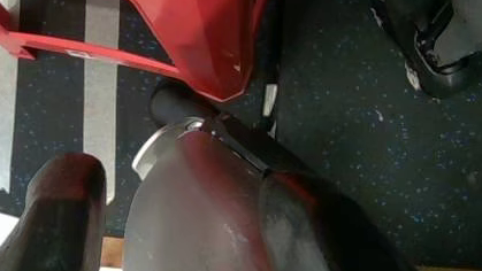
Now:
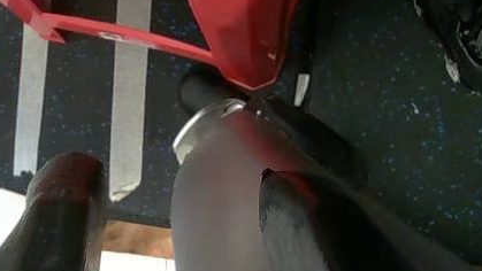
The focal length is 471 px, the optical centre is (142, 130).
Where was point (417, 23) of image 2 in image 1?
[377, 33]
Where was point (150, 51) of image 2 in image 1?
[119, 66]
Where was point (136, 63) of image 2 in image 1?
[106, 79]
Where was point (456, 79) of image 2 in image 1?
[417, 87]
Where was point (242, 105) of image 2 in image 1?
[201, 122]
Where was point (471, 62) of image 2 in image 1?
[429, 71]
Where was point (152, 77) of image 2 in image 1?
[123, 91]
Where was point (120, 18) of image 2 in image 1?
[88, 36]
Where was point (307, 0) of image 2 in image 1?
[272, 12]
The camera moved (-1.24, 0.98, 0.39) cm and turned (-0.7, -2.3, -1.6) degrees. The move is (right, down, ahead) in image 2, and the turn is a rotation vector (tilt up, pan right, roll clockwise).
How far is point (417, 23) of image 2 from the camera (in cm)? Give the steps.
In image 1: (377, 33)
Lens distortion: small
Without the rotation = (377, 33) rotated by (0.7, 2.3, 1.6) degrees = (405, 32)
Parallax in x = 405 - 417 = -12 px
Pixels from centre = 405 - 142 = 263 px
Depth = (focal length · move right - pixels from centre · move ahead) / parallax = (471 · (-1.24) - 263 · 0.39) / (-12) = (-584.04 - 102.57) / (-12) = -686.61 / (-12) = 57.2 cm
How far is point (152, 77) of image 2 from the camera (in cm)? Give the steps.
In image 1: (123, 91)
Lens distortion: small
Without the rotation = (123, 91) rotated by (0.7, 2.3, 1.6) degrees = (143, 85)
Parallax in x = 143 - 152 = -9 px, too small to triangulate
Depth ≈ 62.1 cm
